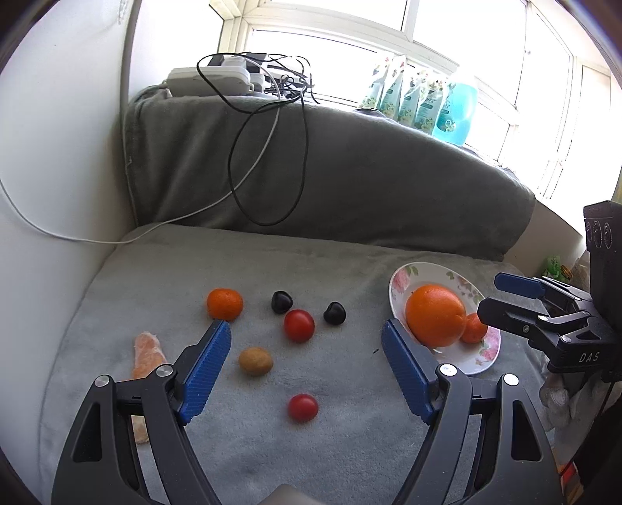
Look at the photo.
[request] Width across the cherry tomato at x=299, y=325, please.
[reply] 1.2 in
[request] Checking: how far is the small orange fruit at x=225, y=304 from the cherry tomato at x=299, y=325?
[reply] 2.9 in
